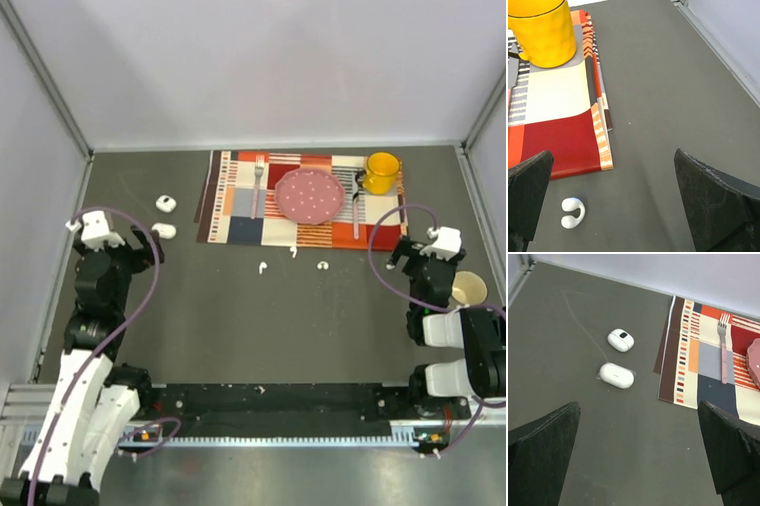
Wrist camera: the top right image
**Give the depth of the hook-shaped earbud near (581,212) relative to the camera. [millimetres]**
About 197 millimetres.

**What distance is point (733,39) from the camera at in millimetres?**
About 378 millimetres.

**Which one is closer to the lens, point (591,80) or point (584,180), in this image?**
Point (584,180).

